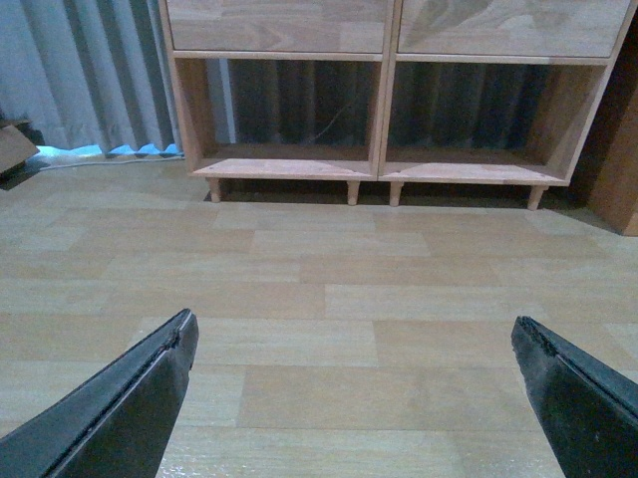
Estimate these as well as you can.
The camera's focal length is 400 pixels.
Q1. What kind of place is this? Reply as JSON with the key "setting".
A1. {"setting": "indoor room"}

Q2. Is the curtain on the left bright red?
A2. No, the curtain on the left is blue-grey.

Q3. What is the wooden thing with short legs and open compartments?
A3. A wooden shelving unit

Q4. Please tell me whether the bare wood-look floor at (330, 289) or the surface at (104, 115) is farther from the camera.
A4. surface at (104, 115)

